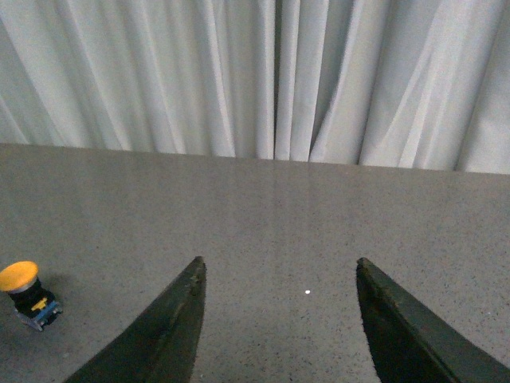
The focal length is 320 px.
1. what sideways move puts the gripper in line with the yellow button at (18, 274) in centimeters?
left by 25.2 centimeters
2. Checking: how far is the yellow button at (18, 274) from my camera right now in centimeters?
around 32.3 centimeters
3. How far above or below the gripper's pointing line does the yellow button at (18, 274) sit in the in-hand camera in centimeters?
down by 16.3 centimeters
